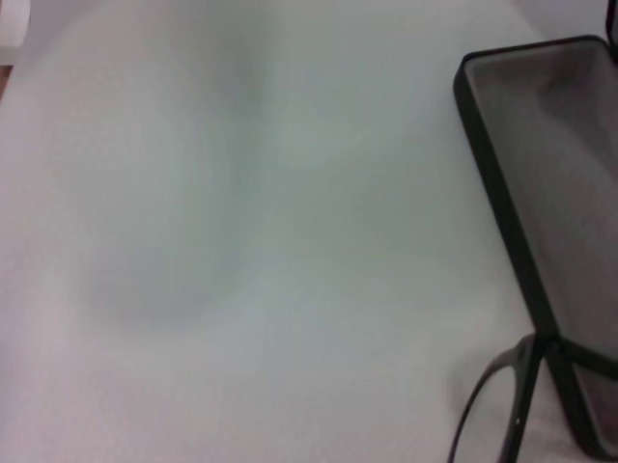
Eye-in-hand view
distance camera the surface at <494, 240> 24.1 centimeters
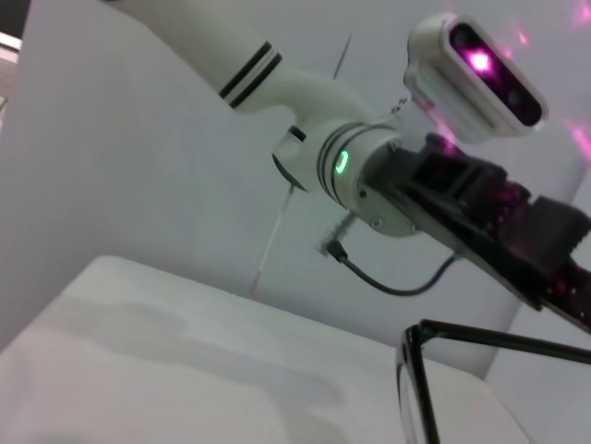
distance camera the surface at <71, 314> 58.5 centimeters
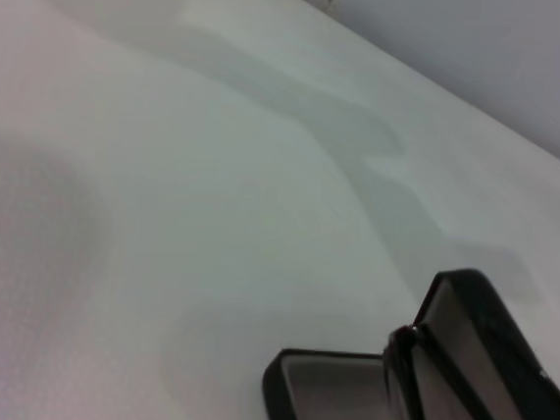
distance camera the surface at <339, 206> 38.3 centimeters
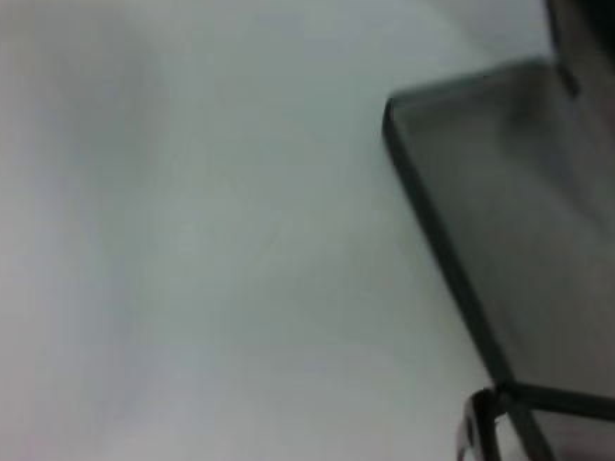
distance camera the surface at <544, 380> 25.5 centimeters
